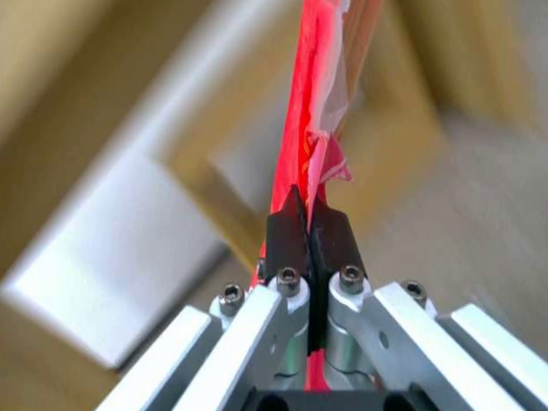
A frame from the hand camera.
| depth at pixel (528,314) | 43.2 cm. |
| pixel (96,187) distance from lens | 108.1 cm. |
| d(pixel (477,166), pixel (96,187)) | 122.5 cm. |
| how much farther pixel (477,166) is than pixel (506,305) | 18.0 cm. |
